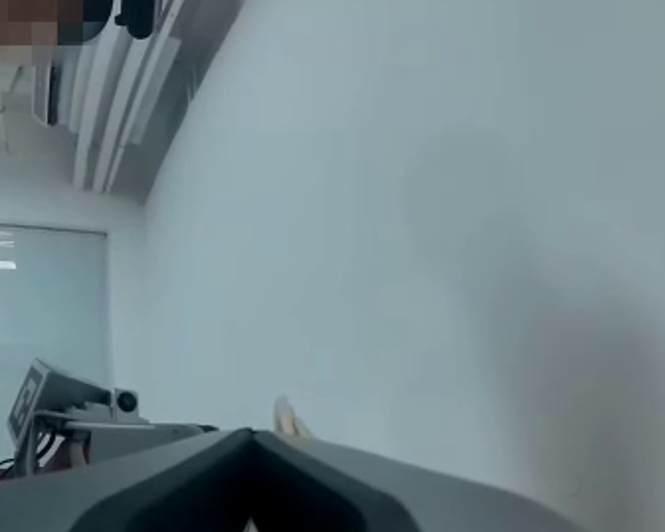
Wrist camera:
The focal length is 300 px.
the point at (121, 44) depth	1.17 meters
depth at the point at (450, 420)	0.48 meters
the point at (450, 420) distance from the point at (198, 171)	1.44 meters
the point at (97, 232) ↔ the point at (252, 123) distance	1.79 meters
